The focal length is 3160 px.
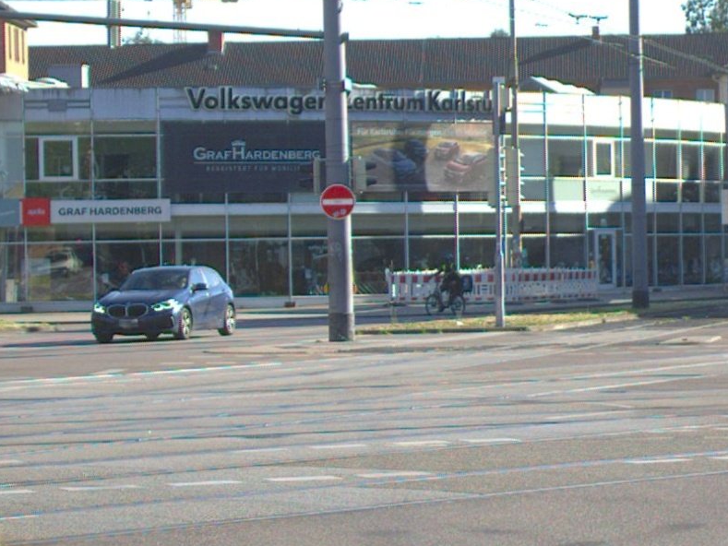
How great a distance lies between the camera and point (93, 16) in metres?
56.3

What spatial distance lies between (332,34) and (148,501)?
35991mm

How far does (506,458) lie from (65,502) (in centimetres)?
473

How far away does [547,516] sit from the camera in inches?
736

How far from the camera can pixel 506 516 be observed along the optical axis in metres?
18.6

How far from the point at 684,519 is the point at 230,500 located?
3.00m

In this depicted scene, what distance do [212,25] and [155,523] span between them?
125ft

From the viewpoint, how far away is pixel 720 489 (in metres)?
20.3

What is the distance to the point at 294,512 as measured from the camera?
18883mm

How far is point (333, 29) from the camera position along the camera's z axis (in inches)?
2174

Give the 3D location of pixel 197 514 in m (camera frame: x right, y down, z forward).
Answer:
(-0.98, 1.42, 18.71)

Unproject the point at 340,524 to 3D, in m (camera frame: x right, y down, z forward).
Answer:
(-0.14, 1.44, 18.16)

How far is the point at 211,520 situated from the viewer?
59.9 ft

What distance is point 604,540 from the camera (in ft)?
56.7

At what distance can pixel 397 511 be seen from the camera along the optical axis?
1897cm

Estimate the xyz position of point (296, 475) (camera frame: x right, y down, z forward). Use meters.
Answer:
(-0.47, 1.40, 21.95)
